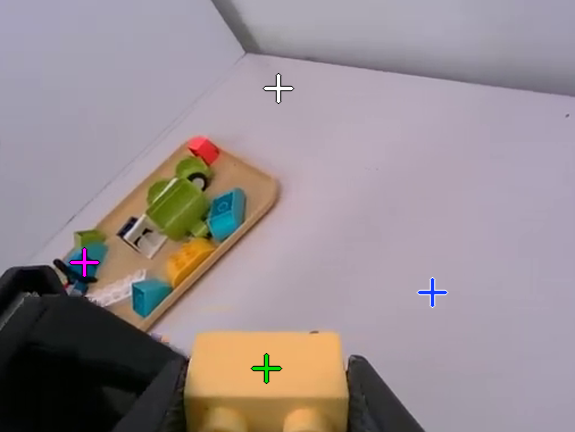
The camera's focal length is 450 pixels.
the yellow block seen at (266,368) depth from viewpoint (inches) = 3.5
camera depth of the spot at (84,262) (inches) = 22.7
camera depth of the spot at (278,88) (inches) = 26.2
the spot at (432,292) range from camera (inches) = 12.8
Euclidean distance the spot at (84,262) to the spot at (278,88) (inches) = 14.6
